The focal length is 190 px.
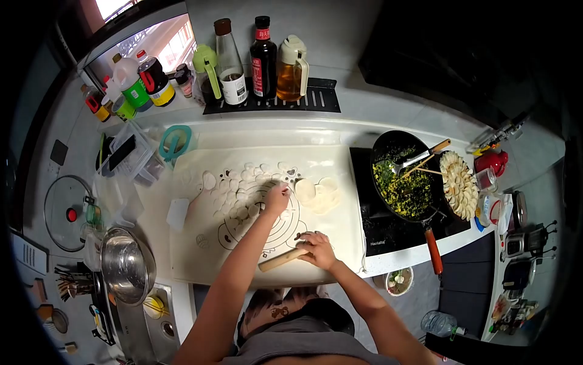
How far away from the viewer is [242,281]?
342 millimetres

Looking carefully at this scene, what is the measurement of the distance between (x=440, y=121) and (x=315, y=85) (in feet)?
2.524

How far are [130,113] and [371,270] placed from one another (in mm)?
1143

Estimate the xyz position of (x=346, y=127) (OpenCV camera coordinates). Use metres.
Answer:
(0.227, -0.225, 0.730)

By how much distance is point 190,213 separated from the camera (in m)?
0.601

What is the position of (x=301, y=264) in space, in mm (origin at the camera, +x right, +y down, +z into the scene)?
(33, 262, 557)

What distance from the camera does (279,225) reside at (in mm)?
623

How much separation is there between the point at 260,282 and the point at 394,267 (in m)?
0.505

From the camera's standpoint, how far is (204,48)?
1.095 feet

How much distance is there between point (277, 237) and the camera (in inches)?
24.00

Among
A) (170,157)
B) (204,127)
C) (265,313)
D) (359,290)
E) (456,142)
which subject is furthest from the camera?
(456,142)

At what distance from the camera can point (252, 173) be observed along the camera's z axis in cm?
66.0

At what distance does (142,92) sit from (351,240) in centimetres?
95.5

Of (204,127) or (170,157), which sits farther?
(204,127)

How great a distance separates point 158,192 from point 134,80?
455mm

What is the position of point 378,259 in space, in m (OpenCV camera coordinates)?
(0.319, 0.285, 0.597)

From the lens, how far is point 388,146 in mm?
625

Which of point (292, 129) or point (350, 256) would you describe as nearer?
point (350, 256)

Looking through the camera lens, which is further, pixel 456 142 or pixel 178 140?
pixel 456 142

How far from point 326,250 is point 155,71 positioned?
2.736 ft

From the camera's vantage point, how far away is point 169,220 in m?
0.576

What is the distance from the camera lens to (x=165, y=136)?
1.961ft

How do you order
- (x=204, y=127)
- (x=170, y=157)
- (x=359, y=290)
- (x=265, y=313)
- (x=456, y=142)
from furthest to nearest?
1. (x=456, y=142)
2. (x=204, y=127)
3. (x=170, y=157)
4. (x=265, y=313)
5. (x=359, y=290)
